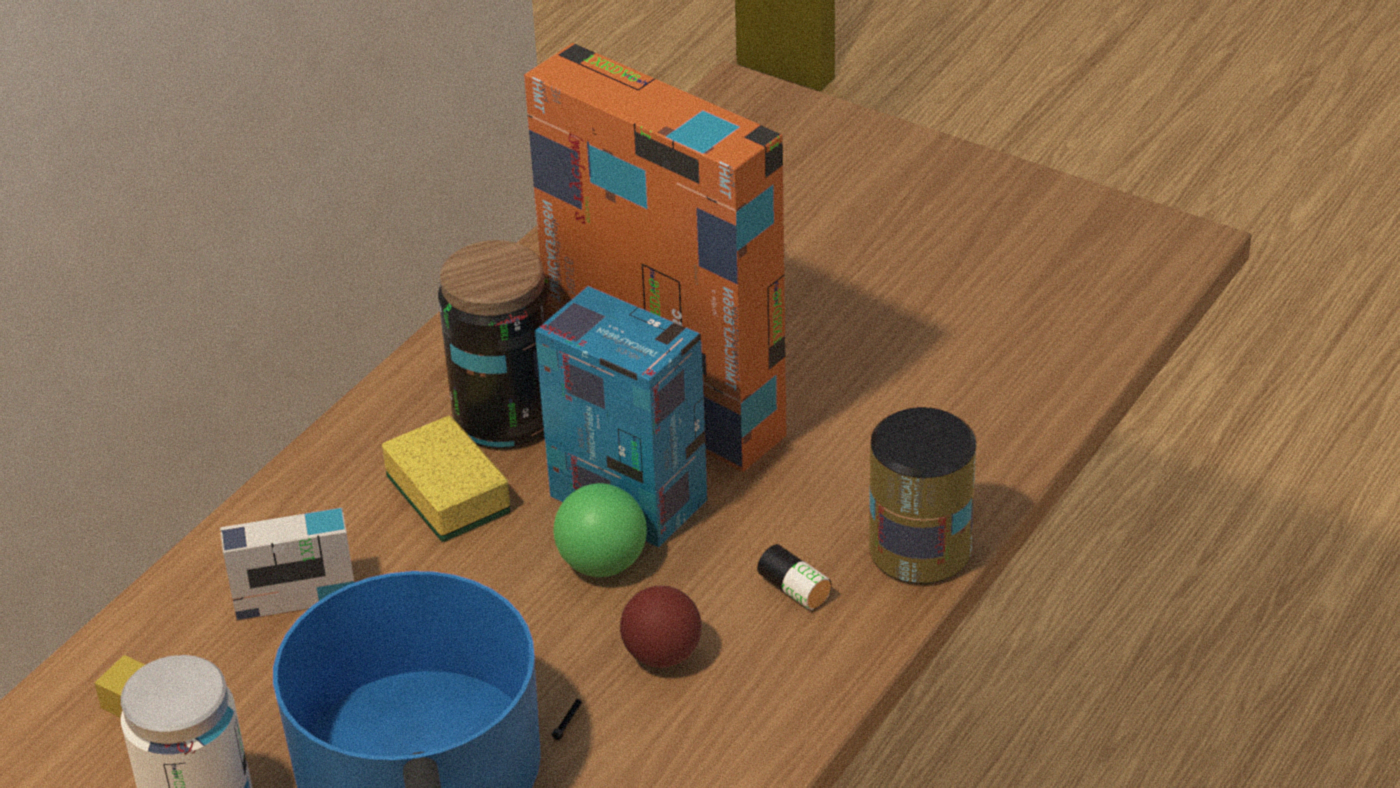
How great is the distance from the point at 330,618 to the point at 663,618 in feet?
0.738

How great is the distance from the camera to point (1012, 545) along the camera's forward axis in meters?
1.958

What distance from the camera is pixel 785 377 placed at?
1.999 metres

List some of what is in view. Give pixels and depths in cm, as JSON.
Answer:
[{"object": "box", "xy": [624, 407], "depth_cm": 187.8}, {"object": "jar", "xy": [183, 726], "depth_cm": 166.2}]

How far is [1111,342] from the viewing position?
2.112 metres

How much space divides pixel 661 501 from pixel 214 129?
55.3 centimetres

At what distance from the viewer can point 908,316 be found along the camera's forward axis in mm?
2145

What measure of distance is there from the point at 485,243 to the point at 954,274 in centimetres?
41.5

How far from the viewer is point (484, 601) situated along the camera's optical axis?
5.877 feet

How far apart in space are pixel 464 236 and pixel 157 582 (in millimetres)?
735

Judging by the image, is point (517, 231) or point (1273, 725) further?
point (1273, 725)

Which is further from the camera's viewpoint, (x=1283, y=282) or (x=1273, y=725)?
(x=1283, y=282)

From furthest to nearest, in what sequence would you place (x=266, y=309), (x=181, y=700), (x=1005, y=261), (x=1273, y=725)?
(x=1273, y=725) > (x=266, y=309) > (x=1005, y=261) > (x=181, y=700)

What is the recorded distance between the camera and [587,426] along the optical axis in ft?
6.286

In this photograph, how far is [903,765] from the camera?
3.023 metres

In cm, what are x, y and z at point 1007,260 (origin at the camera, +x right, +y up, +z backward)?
(25.3, 11.0, -219.7)

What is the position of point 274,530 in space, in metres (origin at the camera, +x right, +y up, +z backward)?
(-0.299, -0.096, -1.874)

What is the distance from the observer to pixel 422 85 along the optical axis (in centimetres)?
244.2
